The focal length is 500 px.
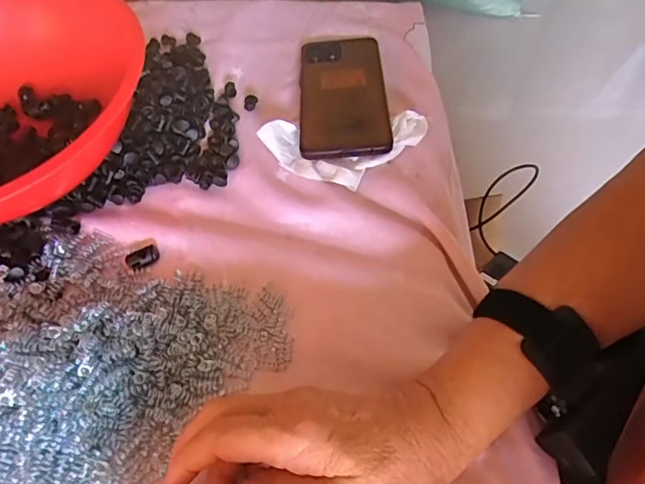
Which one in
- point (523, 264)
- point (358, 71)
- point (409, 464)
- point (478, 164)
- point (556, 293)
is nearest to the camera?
point (409, 464)

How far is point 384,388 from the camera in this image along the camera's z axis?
1.010 ft

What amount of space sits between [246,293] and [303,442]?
5.59 inches

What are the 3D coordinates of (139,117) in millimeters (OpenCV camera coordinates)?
(-154, -105, 422)

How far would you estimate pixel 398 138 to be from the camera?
403 mm

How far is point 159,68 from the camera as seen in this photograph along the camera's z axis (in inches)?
18.13

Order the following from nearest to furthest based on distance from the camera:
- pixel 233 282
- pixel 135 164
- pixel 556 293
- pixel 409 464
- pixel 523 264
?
pixel 409 464, pixel 556 293, pixel 523 264, pixel 233 282, pixel 135 164

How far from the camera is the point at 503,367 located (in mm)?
254

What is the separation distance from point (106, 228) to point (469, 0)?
49.80 inches

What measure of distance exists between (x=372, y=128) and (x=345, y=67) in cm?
8.6

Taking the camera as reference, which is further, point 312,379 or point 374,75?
point 374,75

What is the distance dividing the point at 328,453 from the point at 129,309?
0.176 m

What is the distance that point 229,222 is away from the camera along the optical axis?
1.277 feet

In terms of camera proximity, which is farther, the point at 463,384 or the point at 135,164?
the point at 135,164

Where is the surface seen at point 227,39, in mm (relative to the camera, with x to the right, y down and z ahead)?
(-97, -207, 511)

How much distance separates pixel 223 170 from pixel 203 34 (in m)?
0.193

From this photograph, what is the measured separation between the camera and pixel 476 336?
0.895 feet

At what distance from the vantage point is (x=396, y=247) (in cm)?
36.1

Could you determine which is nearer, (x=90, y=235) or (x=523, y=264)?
(x=523, y=264)

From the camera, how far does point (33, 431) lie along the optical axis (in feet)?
0.938

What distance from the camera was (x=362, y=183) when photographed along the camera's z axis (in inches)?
15.39

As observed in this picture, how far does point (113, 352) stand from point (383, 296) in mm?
175

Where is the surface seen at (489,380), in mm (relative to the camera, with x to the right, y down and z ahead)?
(86, 71, 253)
